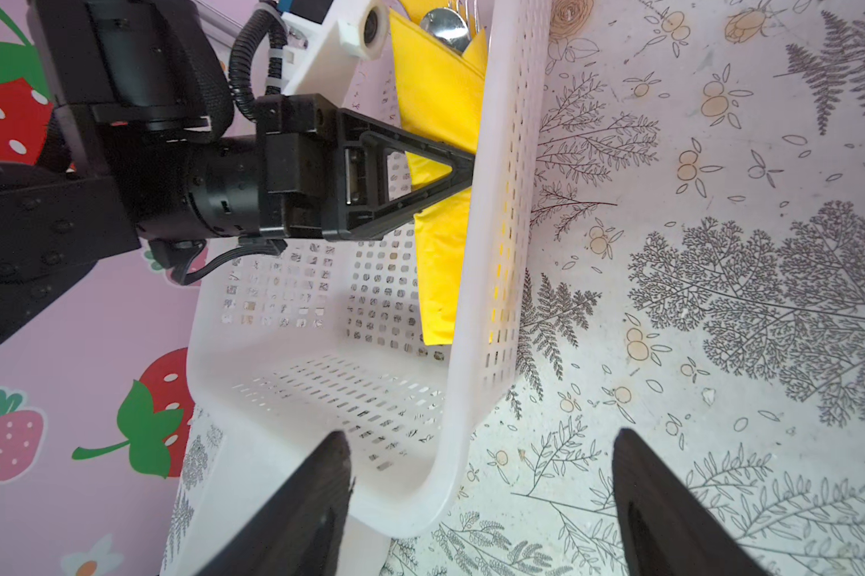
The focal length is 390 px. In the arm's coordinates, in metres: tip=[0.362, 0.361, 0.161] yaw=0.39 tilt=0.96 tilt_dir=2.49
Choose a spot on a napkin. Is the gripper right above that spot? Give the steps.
Napkin: at (443, 232)
Spot straight below the gripper: (632, 407)
Error right in the picture ≈ -0.077 m
Error up in the picture ≈ 0.089 m
Picture right, in the arm's axes = (cos(yaw), sin(yaw)) = (cos(0.39), sin(0.39)) = (0.925, 0.380)
Picture up, in the arm's axes = (-sin(yaw), cos(yaw)) = (-0.380, 0.925)
Move = error right × picture right + error up × picture up = -0.077 × (0.925, 0.380) + 0.089 × (-0.380, 0.925) = (-0.105, 0.053) m
Target = tip + move = (0.362, 0.361) + (-0.105, 0.053) = (0.257, 0.414) m
Distance to move = √((-0.105)² + 0.053²) = 0.118 m
Lined up (within 0.02 m)? 0.118 ≥ 0.02, so no
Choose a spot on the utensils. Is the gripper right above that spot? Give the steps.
Utensils: at (449, 28)
Spot straight below the gripper: (632, 407)
Error right in the picture ≈ -0.059 m
Error up in the picture ≈ 0.201 m
Picture right, in the arm's axes = (cos(yaw), sin(yaw)) = (cos(0.39), sin(0.39)) = (0.925, 0.380)
Picture up, in the arm's axes = (-sin(yaw), cos(yaw)) = (-0.380, 0.925)
Move = error right × picture right + error up × picture up = -0.059 × (0.925, 0.380) + 0.201 × (-0.380, 0.925) = (-0.131, 0.164) m
Target = tip + move = (0.362, 0.361) + (-0.131, 0.164) = (0.231, 0.525) m
Distance to move = √((-0.131)² + 0.164²) = 0.210 m
Lined up (within 0.02 m)? 0.210 ≥ 0.02, so no
